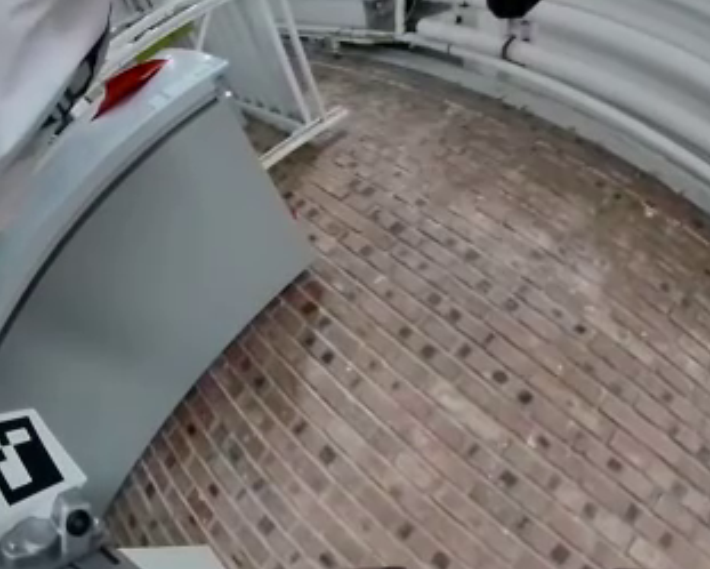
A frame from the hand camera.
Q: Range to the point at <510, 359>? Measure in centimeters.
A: Approximately 76.3 centimeters.
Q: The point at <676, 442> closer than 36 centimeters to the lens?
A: no
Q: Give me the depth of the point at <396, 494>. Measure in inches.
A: Somewhere near 26.9 inches.
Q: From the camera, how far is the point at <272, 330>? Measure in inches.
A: Approximately 41.5 inches.
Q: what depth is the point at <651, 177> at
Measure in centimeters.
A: Looks like 98.5 centimeters.
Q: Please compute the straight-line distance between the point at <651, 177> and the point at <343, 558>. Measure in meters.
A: Somewhere around 1.559 meters.
